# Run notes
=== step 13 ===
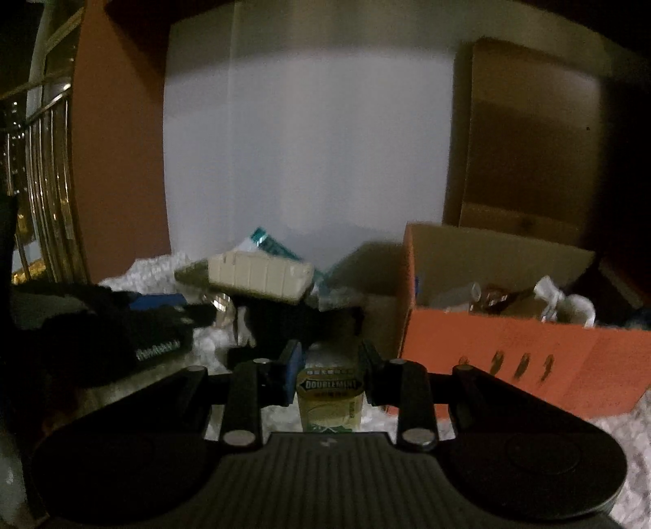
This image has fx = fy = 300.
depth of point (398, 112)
336 millimetres

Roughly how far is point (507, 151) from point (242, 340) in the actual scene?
386 millimetres

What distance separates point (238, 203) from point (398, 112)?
272 millimetres

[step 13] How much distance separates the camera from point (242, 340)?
315 millimetres

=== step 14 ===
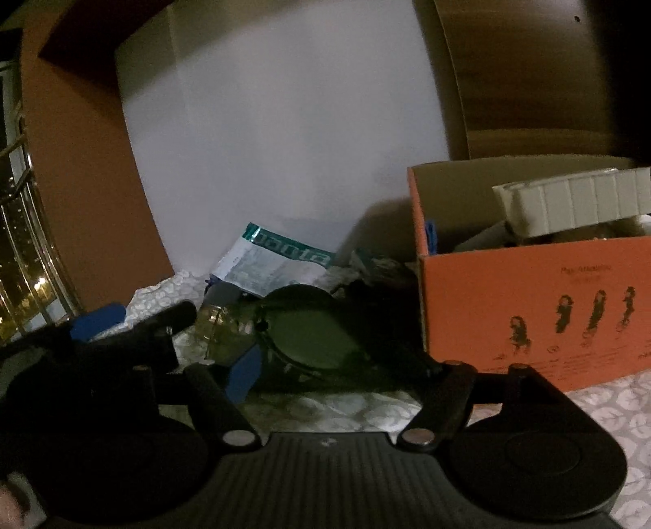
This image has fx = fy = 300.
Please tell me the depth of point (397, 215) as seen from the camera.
360 millimetres

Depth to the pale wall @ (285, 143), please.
347 millimetres

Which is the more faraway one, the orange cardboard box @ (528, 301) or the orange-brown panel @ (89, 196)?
the orange-brown panel

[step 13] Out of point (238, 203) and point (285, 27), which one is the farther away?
point (238, 203)

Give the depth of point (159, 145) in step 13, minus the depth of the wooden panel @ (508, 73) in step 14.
199 millimetres

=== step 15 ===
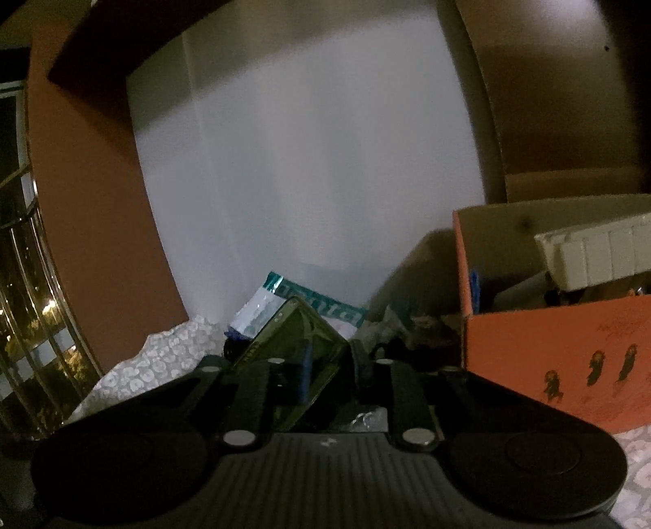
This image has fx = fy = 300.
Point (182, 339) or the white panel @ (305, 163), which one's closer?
the white panel @ (305, 163)

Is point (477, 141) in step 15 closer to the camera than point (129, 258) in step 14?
yes

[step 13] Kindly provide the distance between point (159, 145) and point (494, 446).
567 millimetres

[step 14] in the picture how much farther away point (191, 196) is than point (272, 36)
143 millimetres

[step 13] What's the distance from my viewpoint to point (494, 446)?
48 millimetres

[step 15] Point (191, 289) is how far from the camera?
453 millimetres

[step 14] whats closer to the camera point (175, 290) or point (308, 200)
point (308, 200)

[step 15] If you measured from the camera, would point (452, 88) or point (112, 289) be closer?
point (452, 88)

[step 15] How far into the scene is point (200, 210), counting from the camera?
396 millimetres

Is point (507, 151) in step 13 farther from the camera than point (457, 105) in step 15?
yes

